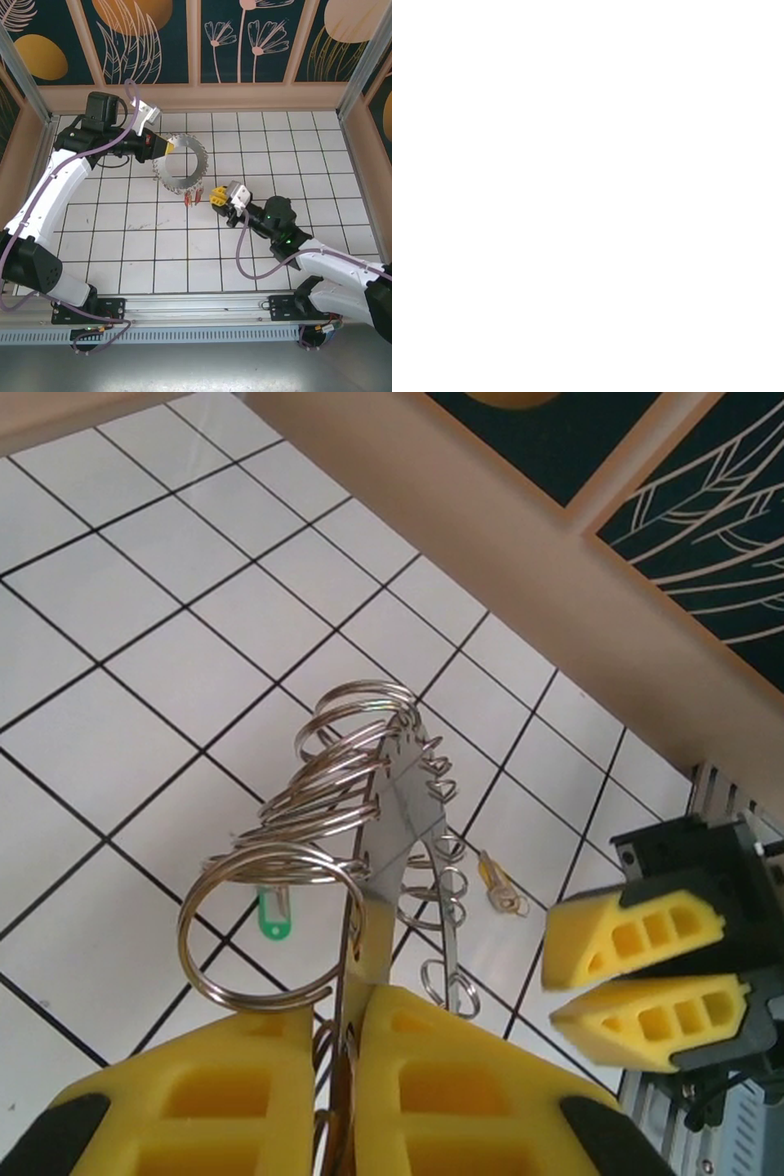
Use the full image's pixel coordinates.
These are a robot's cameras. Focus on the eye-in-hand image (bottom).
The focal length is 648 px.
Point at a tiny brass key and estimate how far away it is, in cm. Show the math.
Position in the image: (500, 885)
Edges: (479, 867), (522, 915)
Apparent size = √((522 − 479)² + (915 − 867)²) = 64 px
Physical size ≈ 5.2 cm
Distance = focal length × physical size ÷ apparent size = 648 × 5.2 ÷ 64 = 52.6 cm
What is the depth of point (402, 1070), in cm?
7.0
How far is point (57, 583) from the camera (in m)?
0.49
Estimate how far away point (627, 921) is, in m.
0.23
